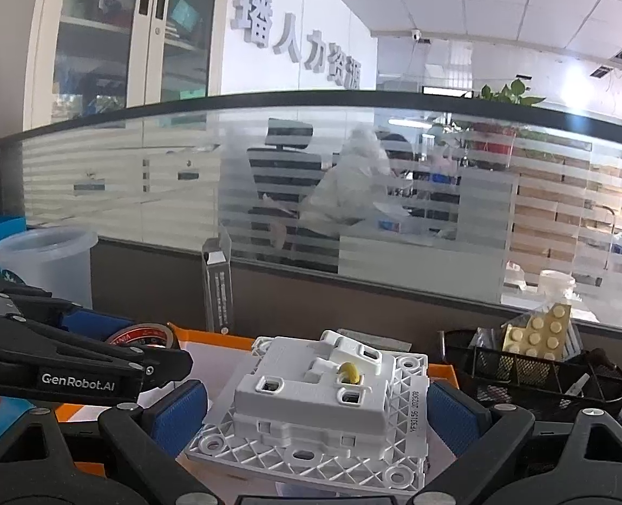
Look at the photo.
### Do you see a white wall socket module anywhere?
Yes

